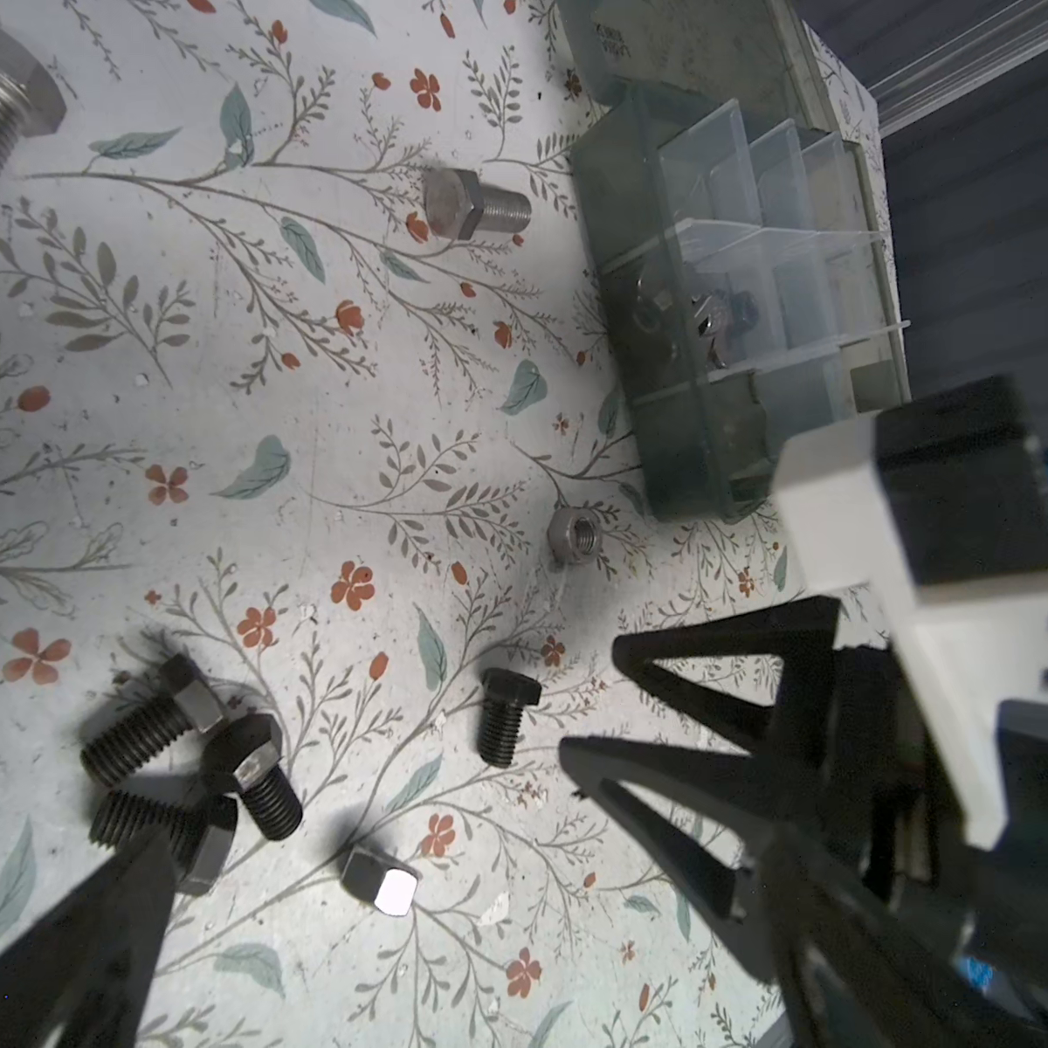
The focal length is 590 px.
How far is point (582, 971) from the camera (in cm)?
26.4
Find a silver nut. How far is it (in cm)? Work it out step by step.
Position in the image: (382, 879)
Endpoints: (344, 861), (413, 898)
Size in pixels = sqrt((413 - 344)^2 + (898 - 861)^2) = 78 px
Actual size ≈ 2.5 cm
Depth = focal length * actual size / size in pixels = 590 * 2.5 / 78 = 18.9 cm
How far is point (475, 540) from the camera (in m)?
0.25
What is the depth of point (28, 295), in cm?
16.1
